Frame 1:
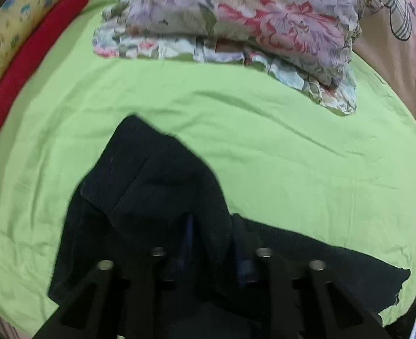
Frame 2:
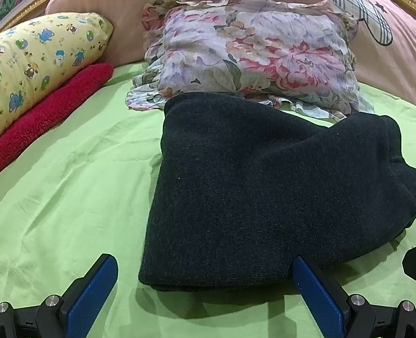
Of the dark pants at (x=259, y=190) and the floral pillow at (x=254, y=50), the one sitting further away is the floral pillow.
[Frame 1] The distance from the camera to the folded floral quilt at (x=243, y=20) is 6.5 inches.
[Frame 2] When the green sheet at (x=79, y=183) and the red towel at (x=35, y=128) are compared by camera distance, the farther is the red towel.
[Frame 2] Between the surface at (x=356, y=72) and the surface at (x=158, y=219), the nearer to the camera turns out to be the surface at (x=158, y=219).
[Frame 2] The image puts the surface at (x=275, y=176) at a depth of 5.2 inches.
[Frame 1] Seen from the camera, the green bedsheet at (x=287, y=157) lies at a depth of 8.3 inches.
